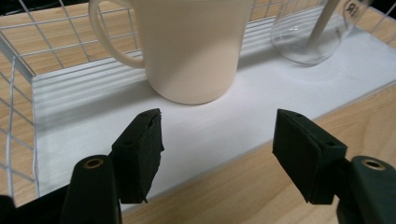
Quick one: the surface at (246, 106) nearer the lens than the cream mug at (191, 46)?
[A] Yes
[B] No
[B]
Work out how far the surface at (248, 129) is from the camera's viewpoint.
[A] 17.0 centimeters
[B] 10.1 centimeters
[A]
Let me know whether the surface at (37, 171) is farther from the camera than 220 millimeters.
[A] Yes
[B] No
[B]
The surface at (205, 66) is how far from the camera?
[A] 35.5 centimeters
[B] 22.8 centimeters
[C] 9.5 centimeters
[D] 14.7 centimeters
[D]
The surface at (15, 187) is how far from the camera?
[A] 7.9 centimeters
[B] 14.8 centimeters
[B]
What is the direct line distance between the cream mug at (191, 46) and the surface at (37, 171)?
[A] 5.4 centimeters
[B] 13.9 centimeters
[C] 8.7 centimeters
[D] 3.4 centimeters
[B]
